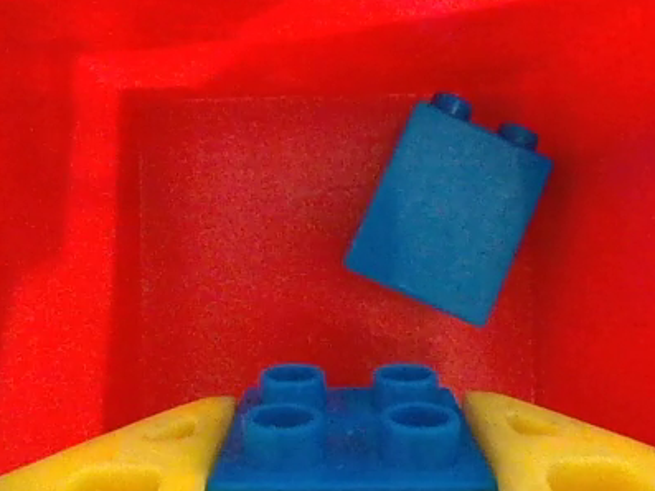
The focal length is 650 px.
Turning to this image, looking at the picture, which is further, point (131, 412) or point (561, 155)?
point (131, 412)

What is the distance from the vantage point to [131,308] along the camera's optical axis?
0.157 m

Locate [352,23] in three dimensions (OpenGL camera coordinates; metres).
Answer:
(0.004, 0.038, -0.109)

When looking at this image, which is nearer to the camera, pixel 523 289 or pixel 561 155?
pixel 561 155

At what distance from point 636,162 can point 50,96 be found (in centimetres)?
10.2

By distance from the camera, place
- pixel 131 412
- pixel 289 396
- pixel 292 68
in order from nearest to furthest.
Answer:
pixel 289 396
pixel 292 68
pixel 131 412

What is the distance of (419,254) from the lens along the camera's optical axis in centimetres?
13.4

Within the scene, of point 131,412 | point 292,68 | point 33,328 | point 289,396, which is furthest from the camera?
point 131,412

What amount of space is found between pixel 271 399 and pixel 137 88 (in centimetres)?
8.8

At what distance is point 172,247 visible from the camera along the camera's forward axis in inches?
6.45

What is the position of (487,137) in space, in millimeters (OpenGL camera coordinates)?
(33, 23, -133)

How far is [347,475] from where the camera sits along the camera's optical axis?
2.82 inches

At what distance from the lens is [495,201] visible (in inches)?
5.25

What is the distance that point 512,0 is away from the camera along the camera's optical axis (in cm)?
9.9

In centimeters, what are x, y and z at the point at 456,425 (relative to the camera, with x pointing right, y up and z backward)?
(1.4, -2.0, -7.4)

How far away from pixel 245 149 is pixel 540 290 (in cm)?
8.1

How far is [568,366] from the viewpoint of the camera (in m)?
0.141

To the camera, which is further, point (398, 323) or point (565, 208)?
point (398, 323)

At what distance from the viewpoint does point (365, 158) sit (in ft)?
0.536

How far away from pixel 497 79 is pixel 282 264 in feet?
0.226

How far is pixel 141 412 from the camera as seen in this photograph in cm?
16.4

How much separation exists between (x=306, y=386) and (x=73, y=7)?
0.066 m
